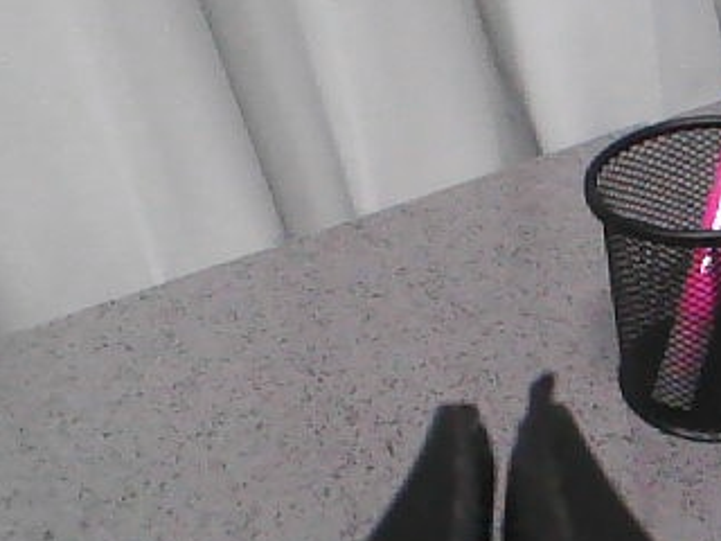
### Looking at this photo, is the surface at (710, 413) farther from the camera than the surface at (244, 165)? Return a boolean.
False

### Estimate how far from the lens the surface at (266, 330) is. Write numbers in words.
Twenty-one inches

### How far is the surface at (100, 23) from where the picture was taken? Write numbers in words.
Twenty inches

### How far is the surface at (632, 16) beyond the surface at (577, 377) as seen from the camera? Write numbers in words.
Five inches

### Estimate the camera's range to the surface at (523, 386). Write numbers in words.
Eighteen inches

